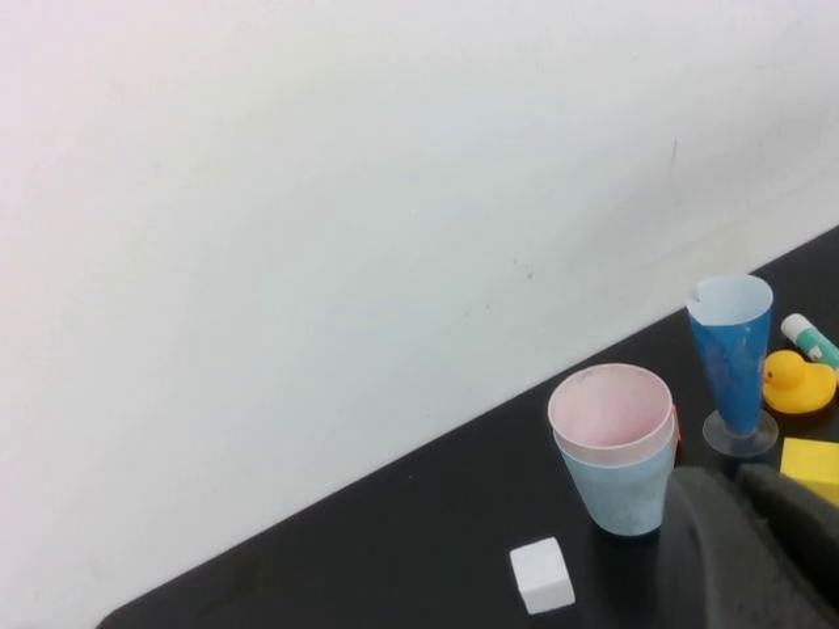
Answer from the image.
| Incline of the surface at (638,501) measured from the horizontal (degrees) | 78 |
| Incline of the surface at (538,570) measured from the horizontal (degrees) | 3 |
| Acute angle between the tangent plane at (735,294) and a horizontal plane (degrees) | 32 |
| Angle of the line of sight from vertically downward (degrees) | 58 |
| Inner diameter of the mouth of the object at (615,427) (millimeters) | 69 |
